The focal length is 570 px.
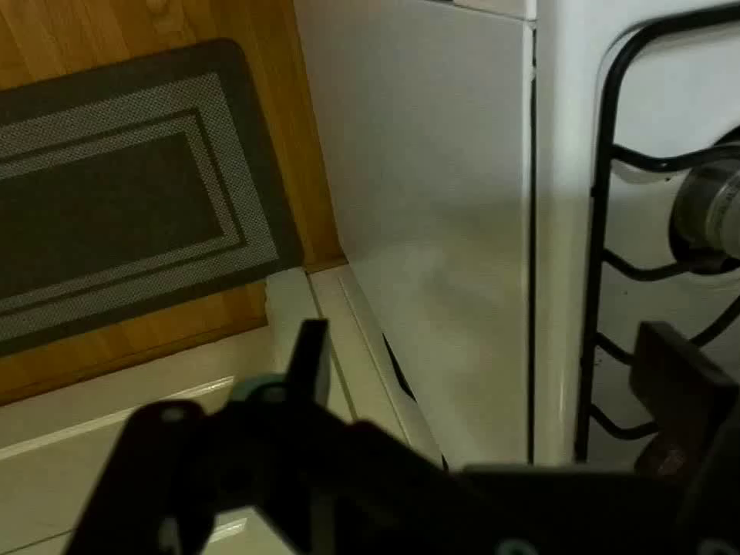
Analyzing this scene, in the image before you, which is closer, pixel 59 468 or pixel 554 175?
pixel 554 175

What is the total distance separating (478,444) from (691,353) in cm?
46.4

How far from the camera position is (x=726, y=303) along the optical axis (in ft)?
1.267

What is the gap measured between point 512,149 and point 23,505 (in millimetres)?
1107

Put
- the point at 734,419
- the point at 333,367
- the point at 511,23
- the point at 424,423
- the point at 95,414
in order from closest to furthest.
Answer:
the point at 734,419
the point at 511,23
the point at 424,423
the point at 333,367
the point at 95,414

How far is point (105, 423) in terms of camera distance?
1.174m

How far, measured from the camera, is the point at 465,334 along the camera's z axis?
0.520 meters

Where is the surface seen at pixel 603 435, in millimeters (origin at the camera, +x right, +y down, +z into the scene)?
(158, 108, 384)

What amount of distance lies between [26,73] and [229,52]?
0.350m

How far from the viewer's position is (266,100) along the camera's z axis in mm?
1115

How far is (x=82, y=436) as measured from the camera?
1155 mm

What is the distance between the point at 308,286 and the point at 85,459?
555mm

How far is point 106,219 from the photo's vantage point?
1141 mm

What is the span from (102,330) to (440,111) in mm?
1089

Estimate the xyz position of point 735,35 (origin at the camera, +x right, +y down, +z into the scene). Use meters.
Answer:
(0.186, -0.123, 0.287)

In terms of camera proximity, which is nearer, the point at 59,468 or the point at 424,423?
the point at 424,423

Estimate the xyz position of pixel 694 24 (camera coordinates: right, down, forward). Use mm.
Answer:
(151, -118, 264)

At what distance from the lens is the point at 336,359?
104.5 cm

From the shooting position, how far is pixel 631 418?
0.393 meters

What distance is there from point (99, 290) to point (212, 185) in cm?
33.7

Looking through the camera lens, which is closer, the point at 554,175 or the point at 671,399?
the point at 671,399

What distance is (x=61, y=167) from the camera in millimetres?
1075

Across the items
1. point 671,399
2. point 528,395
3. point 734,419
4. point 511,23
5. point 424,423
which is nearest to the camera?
point 734,419
